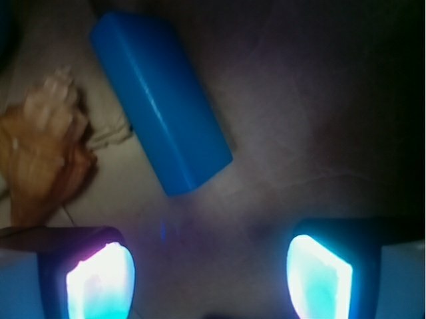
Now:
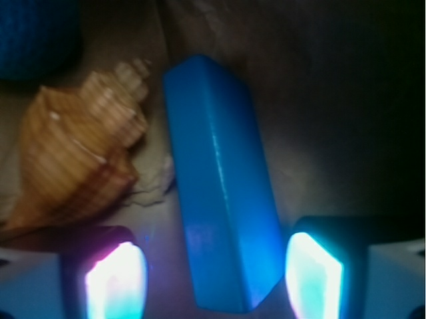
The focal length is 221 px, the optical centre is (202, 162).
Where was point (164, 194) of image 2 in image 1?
[131, 129]
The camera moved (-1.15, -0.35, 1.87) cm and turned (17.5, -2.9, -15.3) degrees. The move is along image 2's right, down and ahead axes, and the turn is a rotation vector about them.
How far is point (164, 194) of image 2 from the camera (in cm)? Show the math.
Same point in image 1: (131, 129)
Lens distortion: small
Corrected for the turn = (131, 129) rotated by (-17.5, 2.9, 15.3) degrees = (146, 180)
Disparity in x = 146 - 164 = -18 px
Pixels from centre = 146 - 202 = -56 px
Depth = (focal length * move right - pixels from centre * move ahead) / disparity = (221 * (-1.15) - (-56) * 1.87) / (-18) = (-254.15 - (-104.72)) / (-18) = -149.43 / (-18) = 8.3 cm
